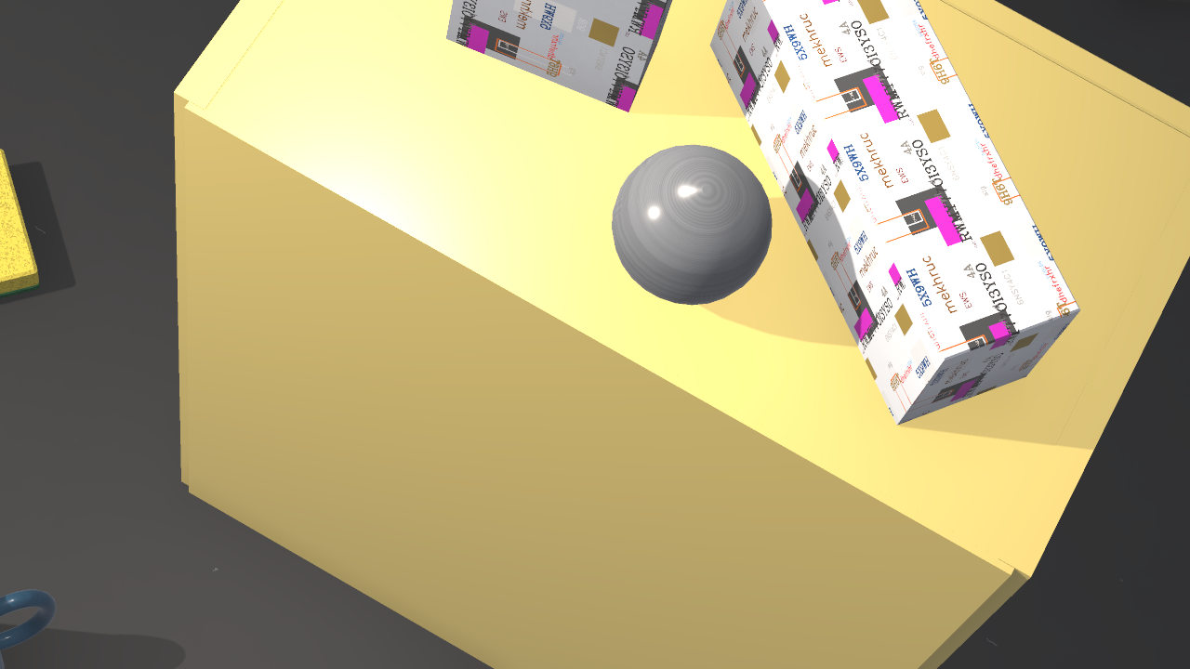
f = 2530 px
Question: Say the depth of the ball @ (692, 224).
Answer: approximately 1.02 m

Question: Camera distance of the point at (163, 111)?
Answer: approximately 1.64 m

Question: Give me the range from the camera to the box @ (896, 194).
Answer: approximately 1.02 m

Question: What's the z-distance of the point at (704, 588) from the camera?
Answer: approximately 1.24 m

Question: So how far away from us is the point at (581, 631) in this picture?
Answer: approximately 1.39 m

